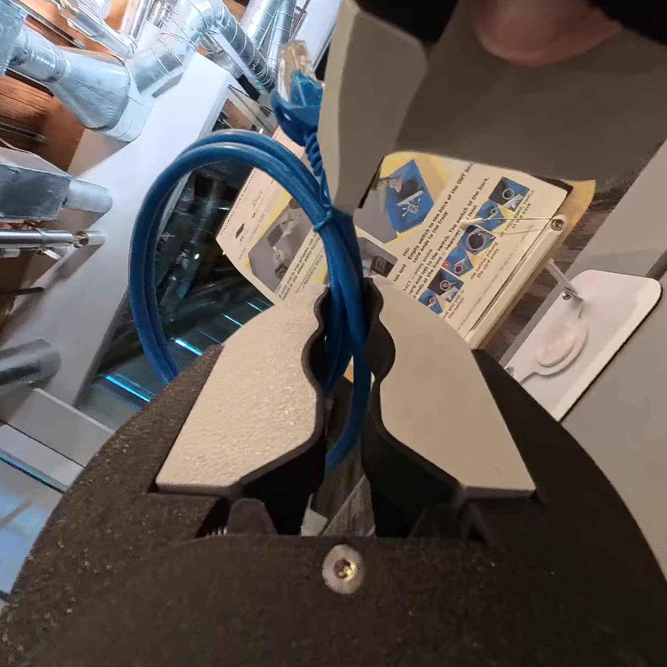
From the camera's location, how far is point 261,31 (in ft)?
9.560

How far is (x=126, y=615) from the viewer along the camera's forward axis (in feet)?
0.158

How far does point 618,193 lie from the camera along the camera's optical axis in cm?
185.1

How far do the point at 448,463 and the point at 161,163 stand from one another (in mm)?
3149

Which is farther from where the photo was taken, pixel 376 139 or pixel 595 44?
pixel 376 139

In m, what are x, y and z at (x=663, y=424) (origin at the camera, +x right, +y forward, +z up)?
(0.275, 0.301, -0.075)

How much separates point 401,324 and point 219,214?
518.2 centimetres

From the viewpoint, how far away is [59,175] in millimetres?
2201

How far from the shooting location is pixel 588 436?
0.366 metres

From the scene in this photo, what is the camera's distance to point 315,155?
0.110m

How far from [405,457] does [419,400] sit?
0.015 metres

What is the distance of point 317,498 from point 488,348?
281.0 cm

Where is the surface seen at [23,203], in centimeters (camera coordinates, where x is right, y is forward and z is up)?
(-171.3, 209.1, 73.1)

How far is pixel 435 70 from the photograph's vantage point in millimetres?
59

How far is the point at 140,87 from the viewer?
2380 mm

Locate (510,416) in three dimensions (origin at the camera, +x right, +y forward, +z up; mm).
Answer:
(37, 76, -17)

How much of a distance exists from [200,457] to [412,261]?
382 millimetres

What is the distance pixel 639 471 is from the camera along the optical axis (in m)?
0.301

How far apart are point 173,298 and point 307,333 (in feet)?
16.021
